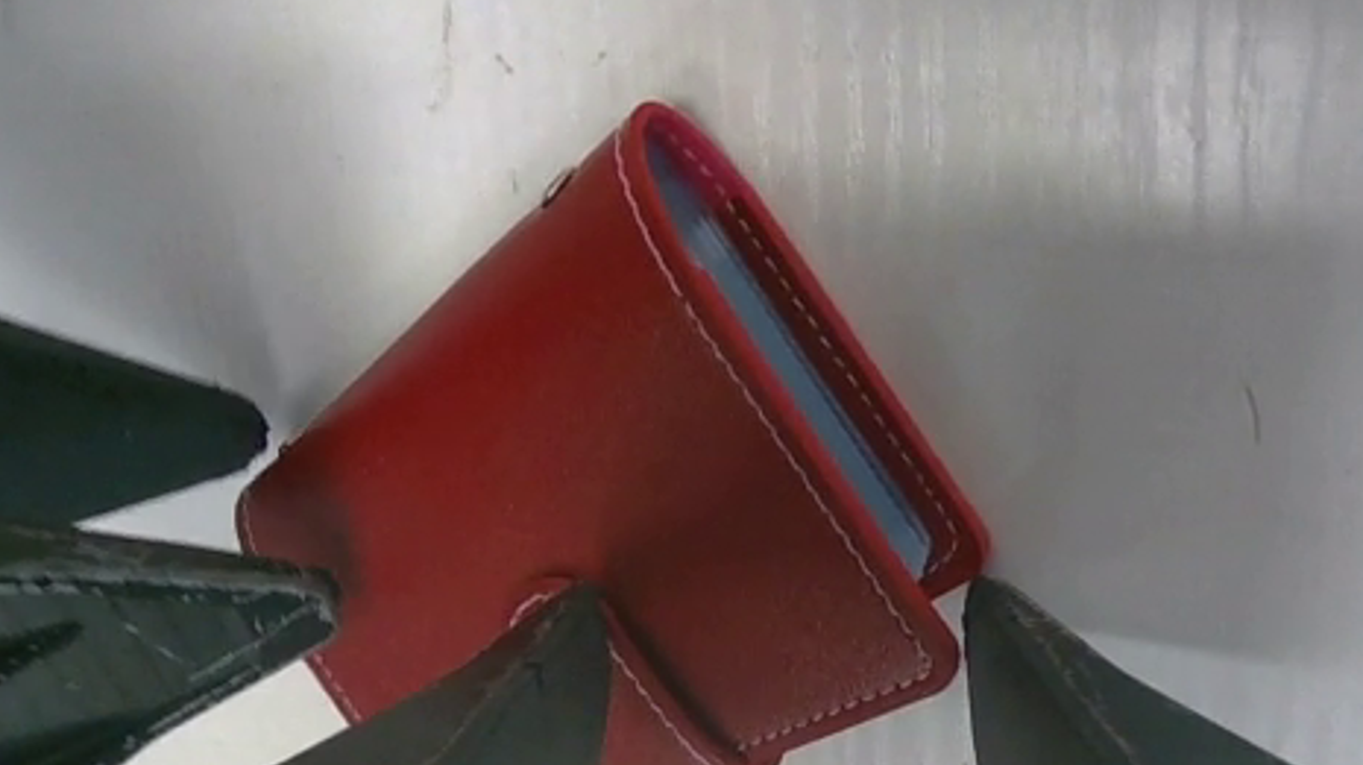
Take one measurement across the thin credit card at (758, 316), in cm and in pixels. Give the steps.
Actual size ≈ 6.2 cm
Opposite edges: (647, 154), (925, 561)
Size in the image = sqrt((925 - 647)^2 + (561 - 154)^2) = 493 px
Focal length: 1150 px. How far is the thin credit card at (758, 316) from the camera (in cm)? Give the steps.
Depth = focal length * actual size / size in the image = 1150 * 6.2 / 493 = 14.5 cm
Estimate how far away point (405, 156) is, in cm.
16.9
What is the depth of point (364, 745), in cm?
9.1
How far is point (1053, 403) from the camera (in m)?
0.138
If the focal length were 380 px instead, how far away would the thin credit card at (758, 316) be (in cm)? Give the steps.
Depth = focal length * actual size / size in the image = 380 * 6.2 / 493 = 4.8 cm
